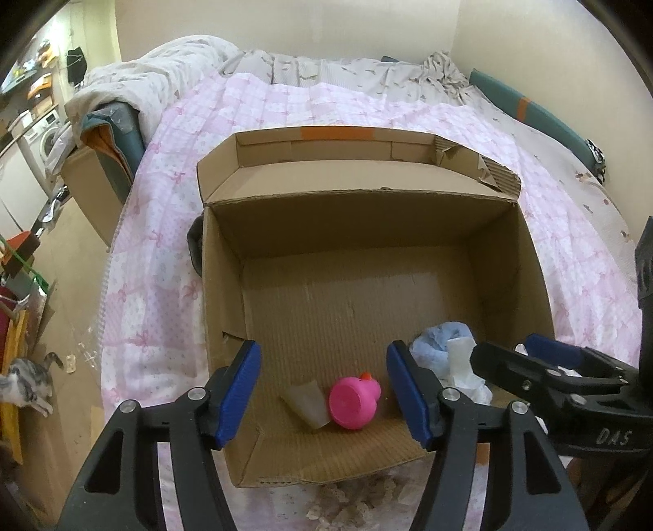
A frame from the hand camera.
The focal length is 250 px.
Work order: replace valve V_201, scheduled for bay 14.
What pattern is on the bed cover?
It has a pink and white checked pattern.
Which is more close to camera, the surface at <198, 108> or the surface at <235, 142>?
The surface at <235, 142>.
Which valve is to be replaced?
V_201
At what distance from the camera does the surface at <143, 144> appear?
327 millimeters.
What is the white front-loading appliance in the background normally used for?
Washing clothes
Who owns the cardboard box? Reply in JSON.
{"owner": null, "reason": "can't tell from the photo"}
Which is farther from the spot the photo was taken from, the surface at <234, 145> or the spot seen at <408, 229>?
The surface at <234, 145>.
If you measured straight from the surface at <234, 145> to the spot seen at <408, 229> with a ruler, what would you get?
231 millimeters.
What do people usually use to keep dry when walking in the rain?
An umbrella or raincoat
